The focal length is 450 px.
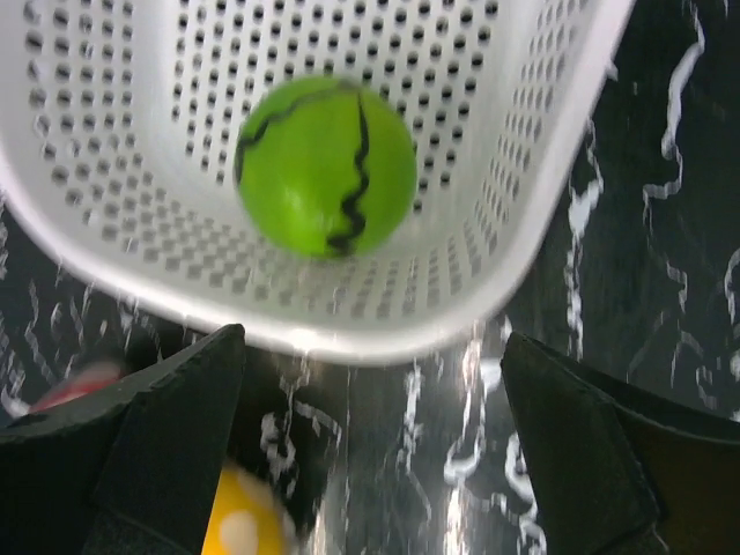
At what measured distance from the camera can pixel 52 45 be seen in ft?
0.674

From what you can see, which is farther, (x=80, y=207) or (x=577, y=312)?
(x=577, y=312)

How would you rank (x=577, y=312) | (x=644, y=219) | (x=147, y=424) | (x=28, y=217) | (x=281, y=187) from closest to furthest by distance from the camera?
1. (x=147, y=424)
2. (x=281, y=187)
3. (x=28, y=217)
4. (x=644, y=219)
5. (x=577, y=312)

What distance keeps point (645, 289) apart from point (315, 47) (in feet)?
0.725

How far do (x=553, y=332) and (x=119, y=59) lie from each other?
0.924 ft

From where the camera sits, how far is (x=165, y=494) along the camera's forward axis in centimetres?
9.5

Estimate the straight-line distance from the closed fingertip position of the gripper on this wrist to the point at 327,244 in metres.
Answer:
0.056

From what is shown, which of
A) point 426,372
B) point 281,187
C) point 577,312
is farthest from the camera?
point 426,372

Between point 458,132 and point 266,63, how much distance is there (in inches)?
4.33

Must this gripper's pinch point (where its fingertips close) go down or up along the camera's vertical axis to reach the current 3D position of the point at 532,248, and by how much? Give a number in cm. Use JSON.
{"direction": "up", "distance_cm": 3.2}

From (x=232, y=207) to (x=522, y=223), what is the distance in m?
0.175

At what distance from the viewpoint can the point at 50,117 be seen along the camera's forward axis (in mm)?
212

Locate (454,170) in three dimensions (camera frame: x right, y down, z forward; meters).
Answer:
(0.043, -0.060, 0.241)

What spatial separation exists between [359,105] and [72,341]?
0.939ft

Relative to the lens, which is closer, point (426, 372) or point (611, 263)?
point (611, 263)

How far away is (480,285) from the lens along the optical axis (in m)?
0.177

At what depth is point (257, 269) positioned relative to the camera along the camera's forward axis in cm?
23.0

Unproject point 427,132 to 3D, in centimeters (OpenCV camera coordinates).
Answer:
(2.8, -7.9, 23.8)

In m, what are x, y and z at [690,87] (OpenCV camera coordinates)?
(0.153, -0.094, 0.216)

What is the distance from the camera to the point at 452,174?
24.2 cm

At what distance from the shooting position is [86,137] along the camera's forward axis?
229mm

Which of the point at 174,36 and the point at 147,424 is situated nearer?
the point at 147,424

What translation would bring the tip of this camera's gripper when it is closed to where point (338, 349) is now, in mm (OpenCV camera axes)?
(-14, 9, 43)

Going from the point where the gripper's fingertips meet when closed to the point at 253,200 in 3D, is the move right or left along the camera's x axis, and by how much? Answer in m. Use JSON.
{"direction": "left", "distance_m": 0.049}

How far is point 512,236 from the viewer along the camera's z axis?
0.551 feet

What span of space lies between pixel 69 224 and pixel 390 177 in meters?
0.150

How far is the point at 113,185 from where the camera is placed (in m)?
0.237
